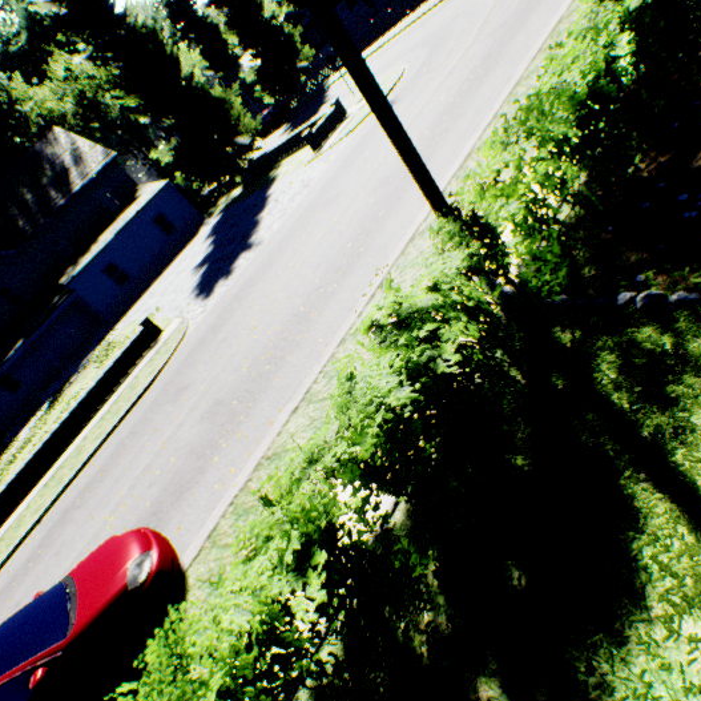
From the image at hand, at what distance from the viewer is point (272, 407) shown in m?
8.25

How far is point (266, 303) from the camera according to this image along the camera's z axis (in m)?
12.2

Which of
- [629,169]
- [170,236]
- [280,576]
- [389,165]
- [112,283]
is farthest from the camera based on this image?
[170,236]

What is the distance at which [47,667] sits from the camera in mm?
5011

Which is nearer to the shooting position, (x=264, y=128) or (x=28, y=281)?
(x=28, y=281)

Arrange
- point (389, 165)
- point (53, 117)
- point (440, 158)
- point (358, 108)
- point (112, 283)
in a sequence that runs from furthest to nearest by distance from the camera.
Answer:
point (53, 117)
point (112, 283)
point (358, 108)
point (389, 165)
point (440, 158)

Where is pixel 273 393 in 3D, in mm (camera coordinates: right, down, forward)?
(-1563, 890, 8603)

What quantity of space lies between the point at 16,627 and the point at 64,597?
2.00ft

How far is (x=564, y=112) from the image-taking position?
16.1 feet

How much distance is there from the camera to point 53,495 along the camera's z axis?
12995 mm

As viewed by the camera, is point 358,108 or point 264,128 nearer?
point 358,108

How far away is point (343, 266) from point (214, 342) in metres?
4.96

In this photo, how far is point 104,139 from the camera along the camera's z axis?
66514 mm

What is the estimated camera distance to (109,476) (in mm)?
11313

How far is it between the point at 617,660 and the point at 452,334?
103 inches

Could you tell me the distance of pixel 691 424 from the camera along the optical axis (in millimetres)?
3489

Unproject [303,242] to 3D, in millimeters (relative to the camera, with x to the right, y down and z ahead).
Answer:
(-1467, -3344, 13740)

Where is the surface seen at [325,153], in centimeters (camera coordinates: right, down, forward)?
(-116, -898, 2035)

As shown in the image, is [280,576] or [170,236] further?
[170,236]

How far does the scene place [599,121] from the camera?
5.31 m

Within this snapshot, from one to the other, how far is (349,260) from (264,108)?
206 feet

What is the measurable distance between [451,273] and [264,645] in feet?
11.9

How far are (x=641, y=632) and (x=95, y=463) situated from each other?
46.3 ft
